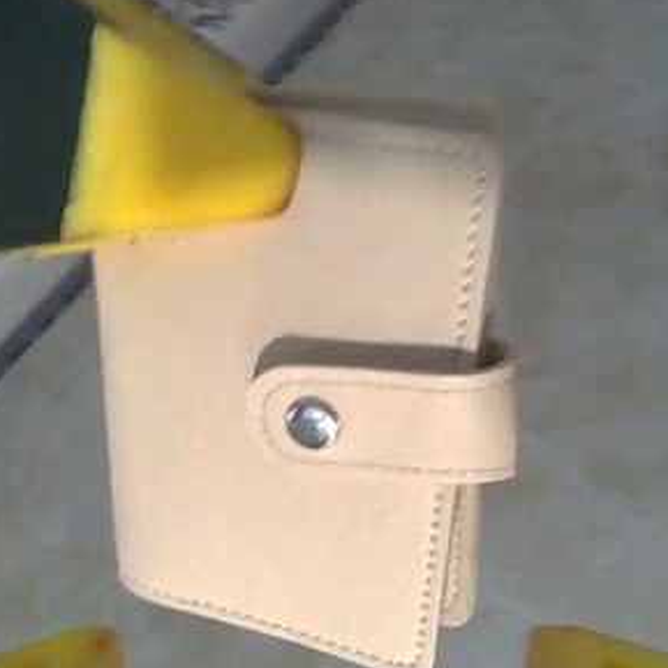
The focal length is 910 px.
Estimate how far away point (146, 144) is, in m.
0.147
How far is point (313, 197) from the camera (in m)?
0.158
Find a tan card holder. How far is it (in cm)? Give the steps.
Location: (310, 387)
Edge pixels: (288, 95), (329, 653)
Span in pixels = √((329 - 288)² + (653 - 95)²) = 560 px
Physical span ≈ 10.8 cm
Distance from the camera = focal length × physical span / span in pixels = 910 × 10.8 / 560 = 17.6 cm
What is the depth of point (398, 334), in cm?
15.9
